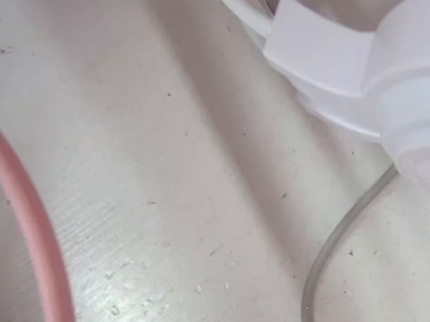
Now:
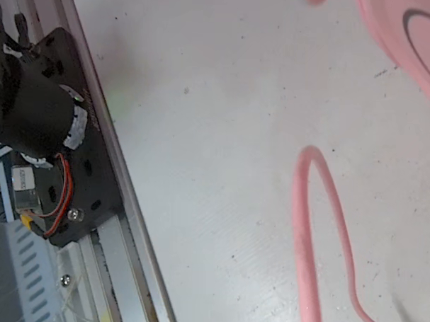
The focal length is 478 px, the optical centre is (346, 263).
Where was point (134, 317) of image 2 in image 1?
out of view
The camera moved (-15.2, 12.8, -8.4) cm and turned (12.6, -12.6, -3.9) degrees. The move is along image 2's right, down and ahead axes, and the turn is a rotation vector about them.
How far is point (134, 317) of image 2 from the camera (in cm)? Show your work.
Same point in image 1: out of view, so can't triangulate
Depth ~ 36.6 cm
